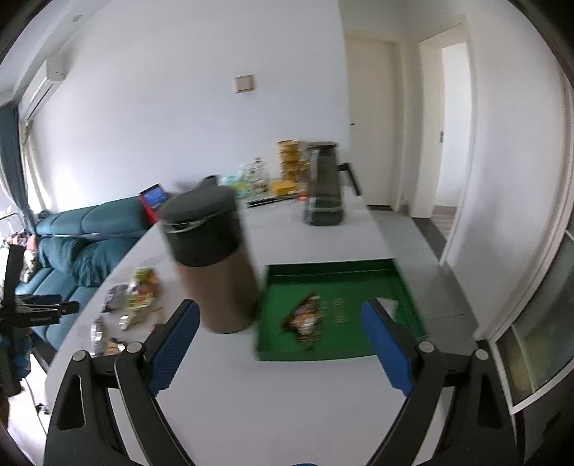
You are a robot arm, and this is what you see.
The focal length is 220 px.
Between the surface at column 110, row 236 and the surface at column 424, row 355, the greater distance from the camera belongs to the surface at column 110, row 236.
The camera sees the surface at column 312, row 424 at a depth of 23.4 cm.
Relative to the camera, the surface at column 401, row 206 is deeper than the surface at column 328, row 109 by 149.3 cm.
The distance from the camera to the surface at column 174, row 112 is 92.1 cm.
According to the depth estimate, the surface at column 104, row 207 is 113.7 cm from the camera.
